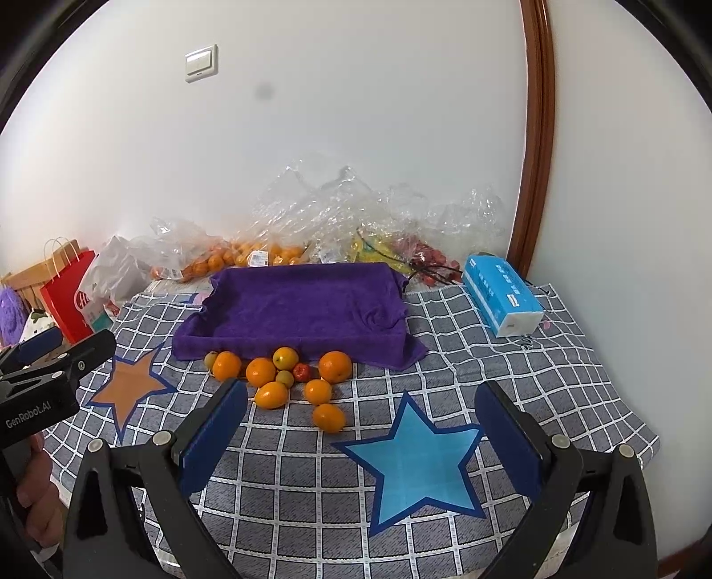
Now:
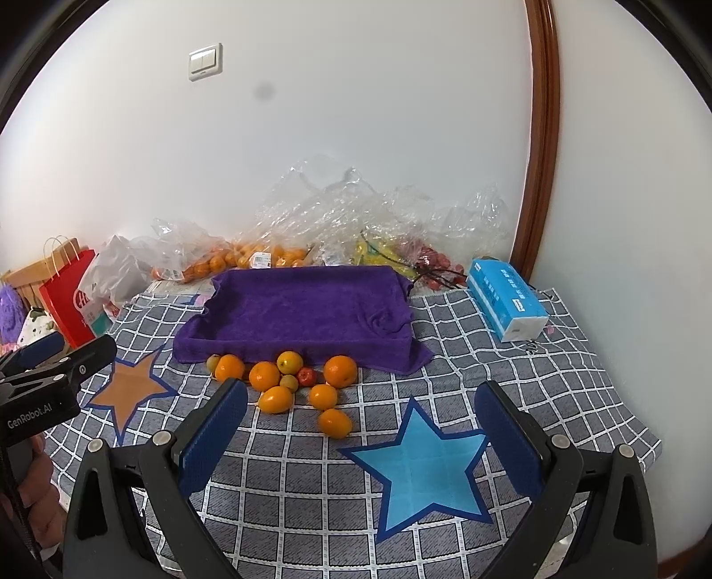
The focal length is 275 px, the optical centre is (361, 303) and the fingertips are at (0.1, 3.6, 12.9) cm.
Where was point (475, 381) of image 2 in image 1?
[469, 376]
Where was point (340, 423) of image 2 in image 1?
[334, 418]
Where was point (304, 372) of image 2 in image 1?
[299, 368]
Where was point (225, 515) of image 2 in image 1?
[221, 509]
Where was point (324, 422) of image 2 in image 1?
[318, 416]
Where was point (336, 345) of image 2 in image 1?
[331, 342]
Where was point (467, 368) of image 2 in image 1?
[461, 363]
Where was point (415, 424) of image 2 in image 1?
[408, 418]
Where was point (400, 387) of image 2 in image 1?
[394, 382]
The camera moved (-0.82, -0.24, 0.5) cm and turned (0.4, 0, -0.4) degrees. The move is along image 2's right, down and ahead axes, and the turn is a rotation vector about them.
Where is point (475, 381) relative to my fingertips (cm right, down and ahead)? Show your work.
Match in image 1: (469, 376)
Lens distortion: small
Corrected for the turn = (469, 376) rotated by (-0.4, 0, 0.4) degrees = (469, 379)
Disparity in x = 469 - 475 = -6 px, too small to triangulate
Depth by eye ≈ 32.0 cm
Right of the camera ≈ 14.6 cm
Down from the camera ≈ 9.9 cm
From the fingertips = (right, down, depth) - fingertips = (14.6, 9.9, 32.0) - (0.1, 3.6, 12.9) = (14.5, 6.3, 19.1) cm
Between the fingers? no
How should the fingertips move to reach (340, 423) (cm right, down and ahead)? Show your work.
Match in image 1: (334, 418)
Lens distortion: small
Corrected for the turn = (334, 418) rotated by (-0.4, 0, 0.4) degrees = (333, 420)
Disparity in x = 333 - 340 = -7 px, too small to triangulate
Depth by eye ≈ 27.0 cm
Right of the camera ≈ -2.2 cm
Down from the camera ≈ 12.7 cm
From the fingertips = (right, down, depth) - fingertips = (-2.2, 12.7, 27.0) - (0.1, 3.6, 12.9) = (-2.3, 9.1, 14.1) cm
Between the fingers? no
